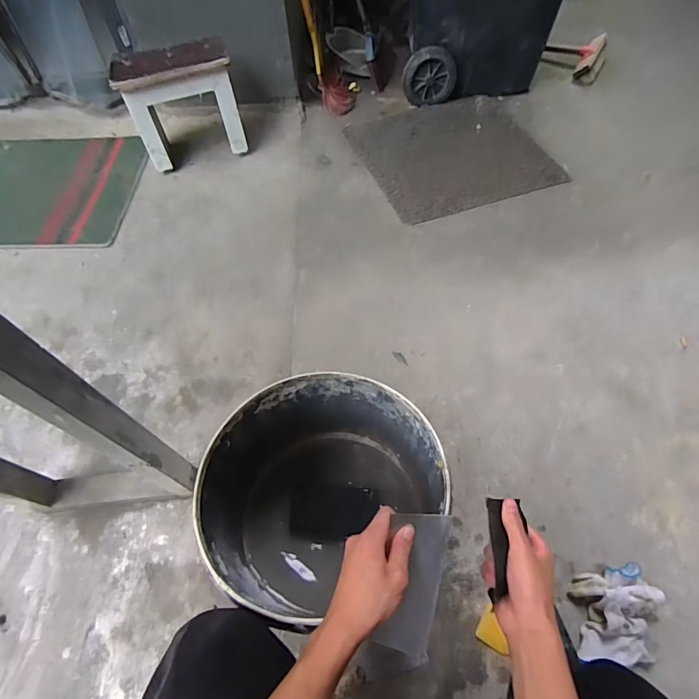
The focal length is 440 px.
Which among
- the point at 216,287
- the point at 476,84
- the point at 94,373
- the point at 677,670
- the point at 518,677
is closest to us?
the point at 518,677

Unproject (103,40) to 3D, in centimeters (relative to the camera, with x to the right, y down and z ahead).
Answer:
(-74.6, -93.3, 138.9)

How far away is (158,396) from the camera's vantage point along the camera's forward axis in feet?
3.238

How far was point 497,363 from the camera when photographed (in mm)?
1013

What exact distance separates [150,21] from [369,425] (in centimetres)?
135.3

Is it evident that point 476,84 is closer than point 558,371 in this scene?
No

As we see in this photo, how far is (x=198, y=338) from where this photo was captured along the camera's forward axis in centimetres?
106.1

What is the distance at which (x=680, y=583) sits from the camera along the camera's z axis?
0.757m

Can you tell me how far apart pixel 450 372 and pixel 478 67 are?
1.135 metres

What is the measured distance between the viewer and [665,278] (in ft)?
3.869

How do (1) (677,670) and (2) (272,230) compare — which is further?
(2) (272,230)

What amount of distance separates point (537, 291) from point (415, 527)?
0.835m

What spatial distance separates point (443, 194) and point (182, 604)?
119.6cm

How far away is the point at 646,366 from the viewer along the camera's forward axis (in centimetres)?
100.2

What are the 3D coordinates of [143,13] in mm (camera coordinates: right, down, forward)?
(-582, -940, 1294)

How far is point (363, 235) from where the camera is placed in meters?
1.237

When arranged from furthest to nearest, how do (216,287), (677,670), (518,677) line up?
(216,287), (677,670), (518,677)

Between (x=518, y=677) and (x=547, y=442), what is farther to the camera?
(x=547, y=442)

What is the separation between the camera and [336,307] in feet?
3.618

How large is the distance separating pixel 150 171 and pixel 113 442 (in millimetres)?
1037

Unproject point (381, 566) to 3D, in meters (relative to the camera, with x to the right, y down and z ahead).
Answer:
(0.031, 0.213, 0.417)

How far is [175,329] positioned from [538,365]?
878 millimetres

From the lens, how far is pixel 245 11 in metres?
1.302
